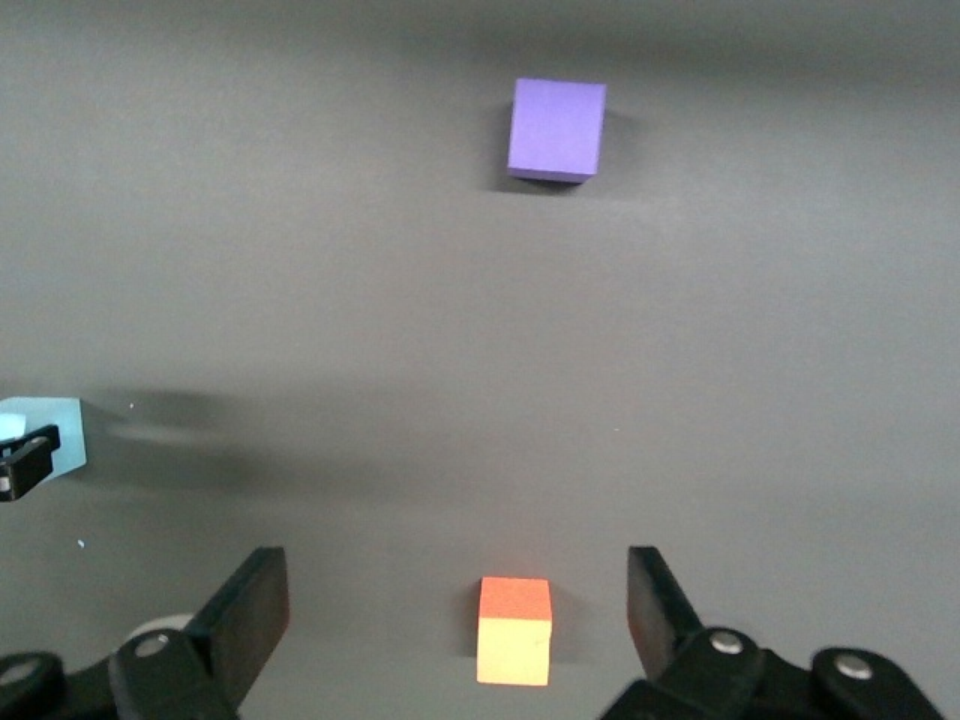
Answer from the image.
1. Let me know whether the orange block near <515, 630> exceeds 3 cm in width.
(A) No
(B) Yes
B
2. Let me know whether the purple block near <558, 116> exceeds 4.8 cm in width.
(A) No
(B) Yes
B
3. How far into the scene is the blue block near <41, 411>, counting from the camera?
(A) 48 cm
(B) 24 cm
A
